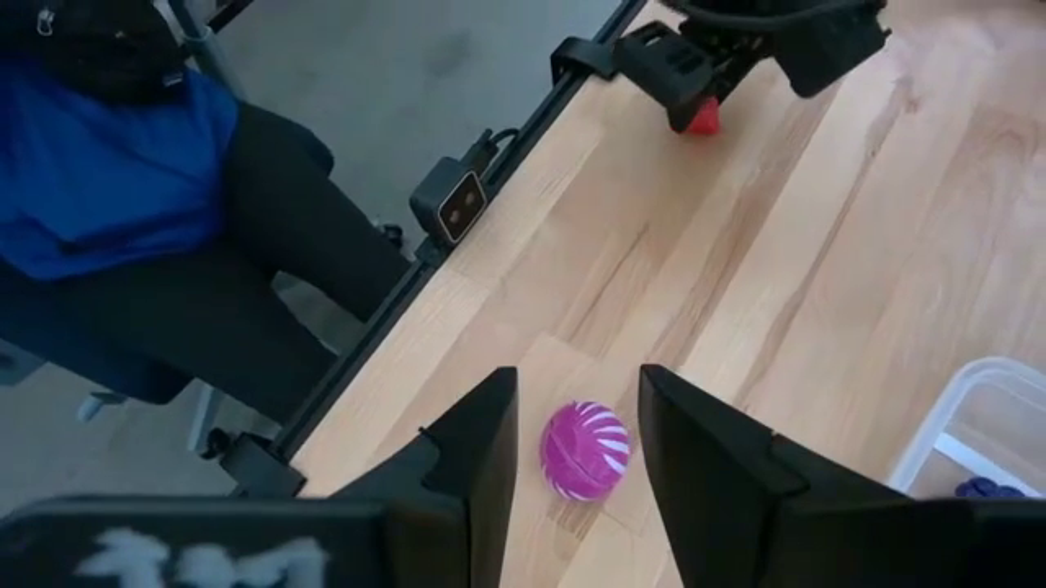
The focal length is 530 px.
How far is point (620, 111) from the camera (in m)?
0.44
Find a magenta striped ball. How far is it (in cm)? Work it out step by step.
Pixel: (585, 433)
Edges: (584, 402), (584, 500)
Span in the image = 500 - 402 = 98 px
Real span: about 5.3 cm
Depth = focal length * real span / span in the image = 530 * 5.3 / 98 = 28.7 cm
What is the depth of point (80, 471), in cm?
121.7
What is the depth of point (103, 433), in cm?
124.9
